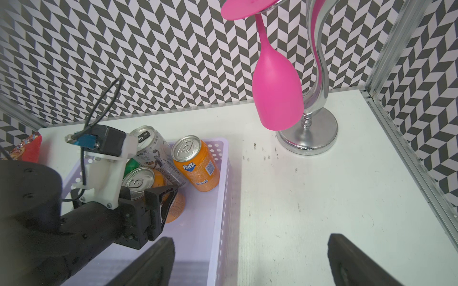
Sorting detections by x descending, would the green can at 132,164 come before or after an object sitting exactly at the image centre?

after

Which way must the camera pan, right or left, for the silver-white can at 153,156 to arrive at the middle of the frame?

left

